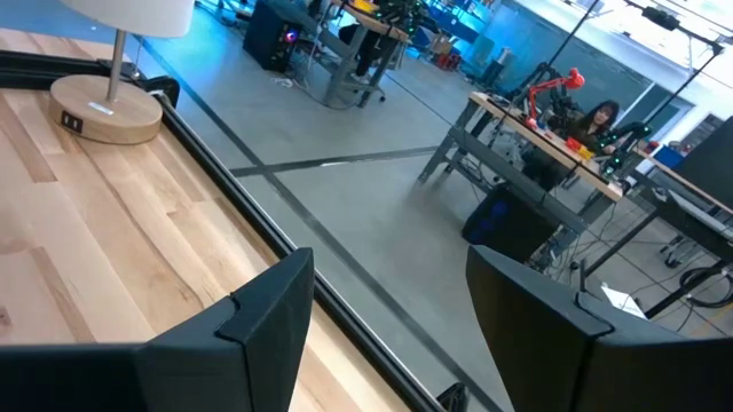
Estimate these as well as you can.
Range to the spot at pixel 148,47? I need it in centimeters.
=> Around 280.1 centimeters.
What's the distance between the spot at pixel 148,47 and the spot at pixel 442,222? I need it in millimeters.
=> Around 2591 millimeters.
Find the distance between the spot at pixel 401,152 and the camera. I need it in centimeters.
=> Around 353.0 centimeters.
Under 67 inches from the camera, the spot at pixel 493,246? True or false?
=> False.
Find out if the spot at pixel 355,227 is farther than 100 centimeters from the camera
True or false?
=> True.
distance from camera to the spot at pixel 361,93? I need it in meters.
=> Around 3.823 meters.
